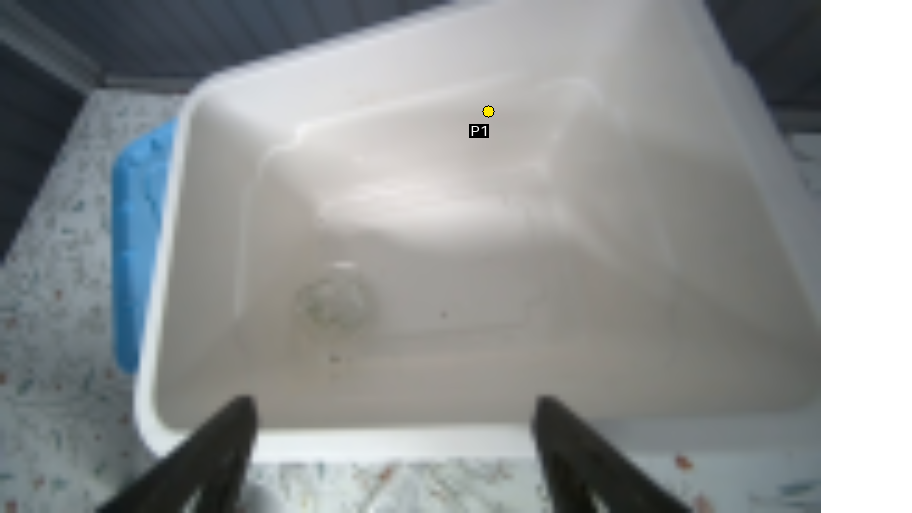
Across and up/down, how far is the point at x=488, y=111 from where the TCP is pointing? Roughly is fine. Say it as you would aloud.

right by three inches / up by three inches

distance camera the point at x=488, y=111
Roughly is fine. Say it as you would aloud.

ten inches

